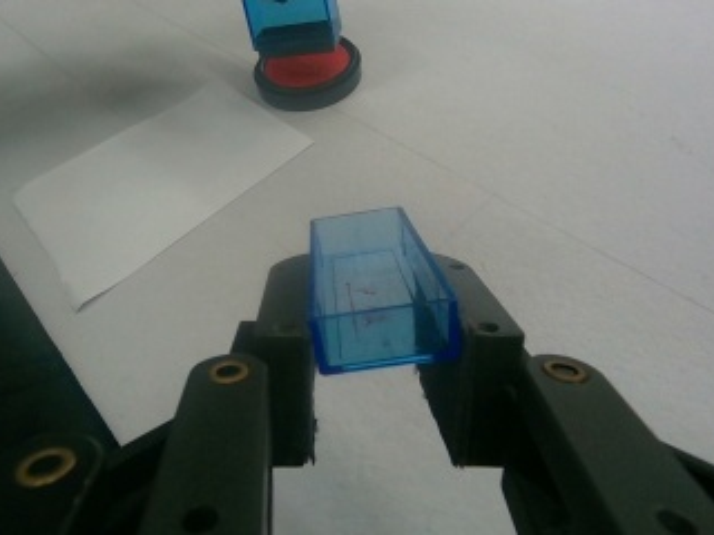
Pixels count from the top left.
Estimate, in the real 3D scene, the distance from the spot at (x=454, y=228) to the spot at (x=286, y=277). Measure in inches. Just the number.
5.8
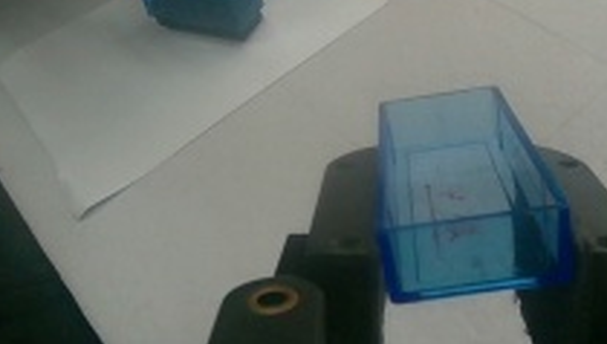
Estimate, in the real 3D scene, the distance from the spot at (x=163, y=18) to the spot at (x=128, y=244). Measure in inches. Just the number.
4.2
